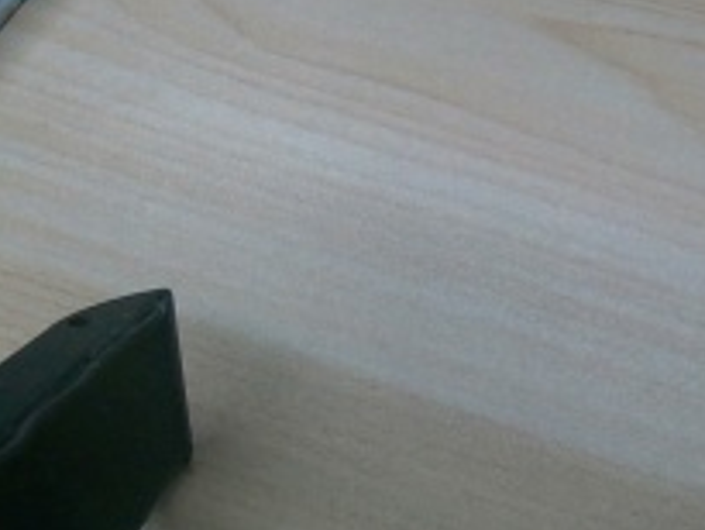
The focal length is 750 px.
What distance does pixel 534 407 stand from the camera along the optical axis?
97 millimetres

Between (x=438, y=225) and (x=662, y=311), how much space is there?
3.5cm

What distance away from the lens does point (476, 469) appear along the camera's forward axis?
95mm

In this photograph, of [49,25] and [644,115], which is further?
[49,25]

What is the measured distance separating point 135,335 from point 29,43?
85 millimetres

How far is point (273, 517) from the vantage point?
9.7cm

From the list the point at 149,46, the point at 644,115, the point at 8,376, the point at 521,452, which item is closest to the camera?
the point at 8,376

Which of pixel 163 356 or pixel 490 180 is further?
pixel 490 180

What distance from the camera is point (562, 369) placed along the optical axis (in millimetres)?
99

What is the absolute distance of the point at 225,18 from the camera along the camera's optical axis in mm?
138

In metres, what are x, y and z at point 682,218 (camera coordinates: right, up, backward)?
(0.050, 0.007, -0.106)

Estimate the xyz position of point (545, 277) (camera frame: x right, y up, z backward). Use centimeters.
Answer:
(2.8, -0.2, -10.6)

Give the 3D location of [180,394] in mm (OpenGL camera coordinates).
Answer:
(-18, -14, -85)

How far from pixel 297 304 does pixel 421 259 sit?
19 mm

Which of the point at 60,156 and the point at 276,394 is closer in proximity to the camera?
the point at 276,394

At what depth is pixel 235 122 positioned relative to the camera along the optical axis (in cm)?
12.7

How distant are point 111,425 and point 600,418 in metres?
0.06

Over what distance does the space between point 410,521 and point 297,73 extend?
0.08m

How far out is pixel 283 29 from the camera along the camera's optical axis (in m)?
0.14

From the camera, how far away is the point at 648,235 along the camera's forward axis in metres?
0.11

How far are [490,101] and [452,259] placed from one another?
0.03 m

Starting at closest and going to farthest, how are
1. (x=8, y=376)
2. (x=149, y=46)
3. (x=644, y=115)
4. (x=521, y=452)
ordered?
(x=8, y=376)
(x=521, y=452)
(x=644, y=115)
(x=149, y=46)

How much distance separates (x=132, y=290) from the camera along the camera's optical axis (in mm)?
115
